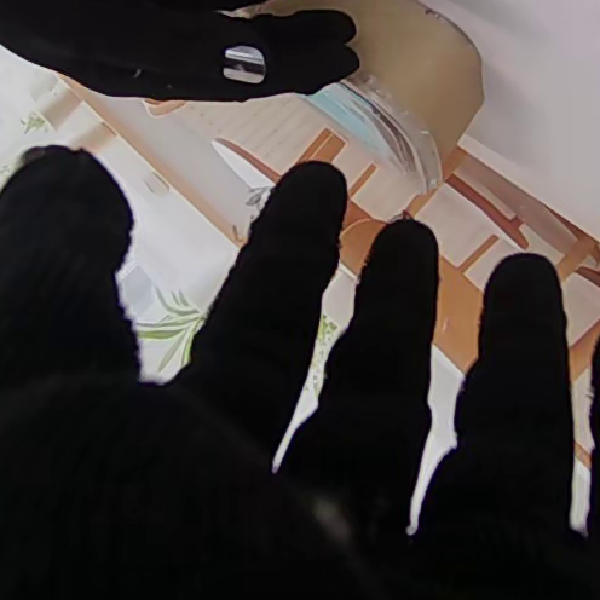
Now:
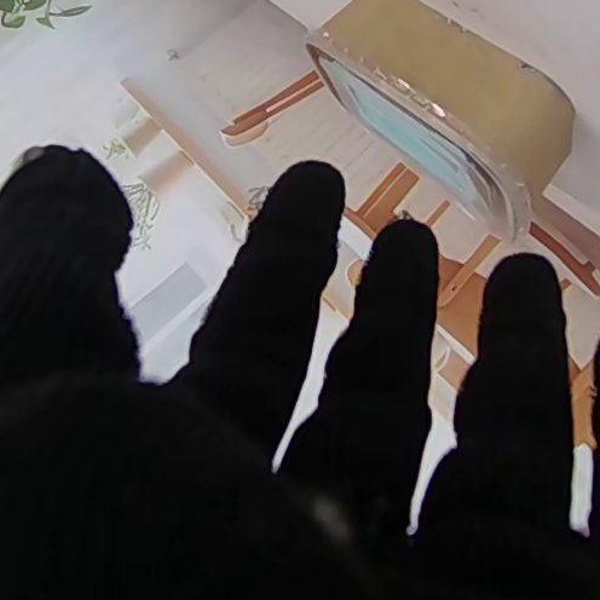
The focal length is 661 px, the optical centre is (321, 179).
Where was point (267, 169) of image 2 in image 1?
[196, 140]
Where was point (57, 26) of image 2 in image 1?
out of view
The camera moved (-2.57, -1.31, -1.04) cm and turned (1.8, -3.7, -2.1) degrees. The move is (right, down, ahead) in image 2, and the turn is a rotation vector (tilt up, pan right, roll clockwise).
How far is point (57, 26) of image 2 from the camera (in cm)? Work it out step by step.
In image 1: out of view, so can't triangulate
Depth ≈ 78.0 cm
